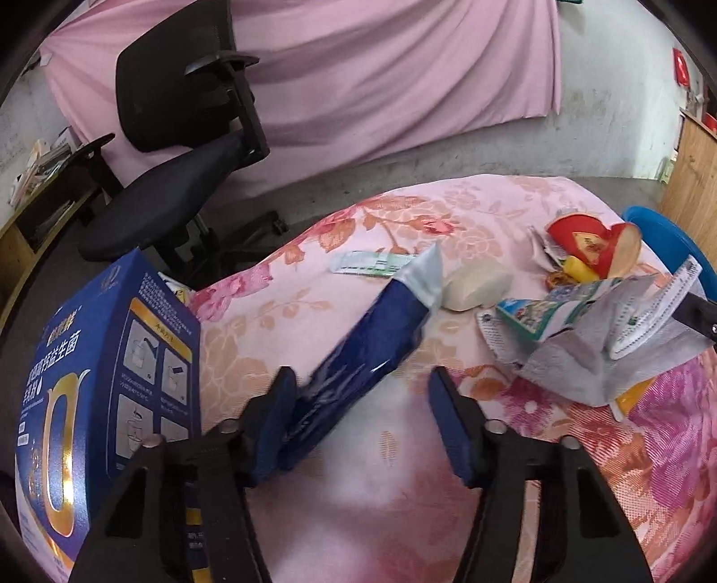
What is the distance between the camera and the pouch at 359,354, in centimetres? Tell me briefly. That's 13.8 centimeters.
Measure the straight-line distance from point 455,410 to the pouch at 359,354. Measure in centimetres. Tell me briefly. 6.2 centimeters or so.
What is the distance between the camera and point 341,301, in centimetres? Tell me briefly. Close to 20.3 centimeters.
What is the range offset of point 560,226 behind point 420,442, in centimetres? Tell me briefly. Around 6.7 centimeters deeper.
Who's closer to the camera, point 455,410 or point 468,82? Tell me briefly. Point 455,410, by the look of it.
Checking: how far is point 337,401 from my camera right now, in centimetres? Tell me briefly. It's 12.7 centimeters away.
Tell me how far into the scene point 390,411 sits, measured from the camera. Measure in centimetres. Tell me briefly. 14.4 centimeters from the camera.
